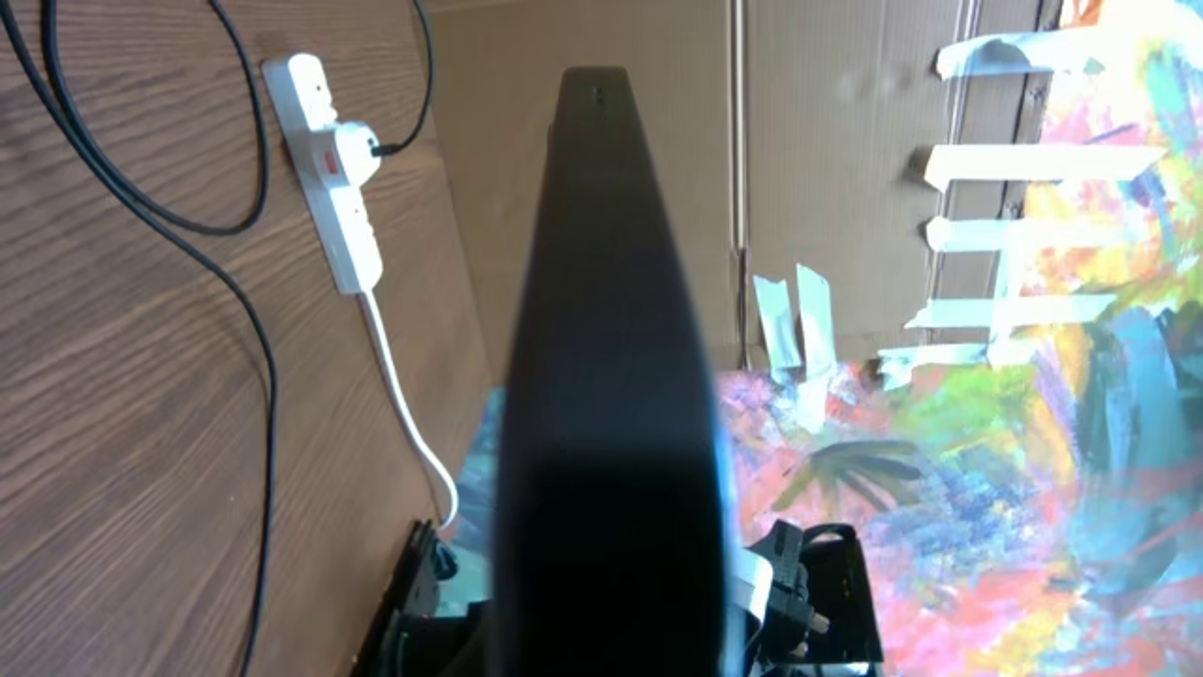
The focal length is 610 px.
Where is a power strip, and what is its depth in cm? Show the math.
Pixel: (331, 143)
Edge pixels: (302, 55), (379, 275)
Size in the image = √((379 - 302)² + (275 - 55)²) = 233 px
Actual size ≈ 19.9 cm
Distance from the camera = focal length · actual size / size in the image = 610 · 19.9 / 233 = 52.1 cm
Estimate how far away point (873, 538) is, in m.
1.235
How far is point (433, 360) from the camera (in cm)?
80.1
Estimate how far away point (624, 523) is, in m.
0.045
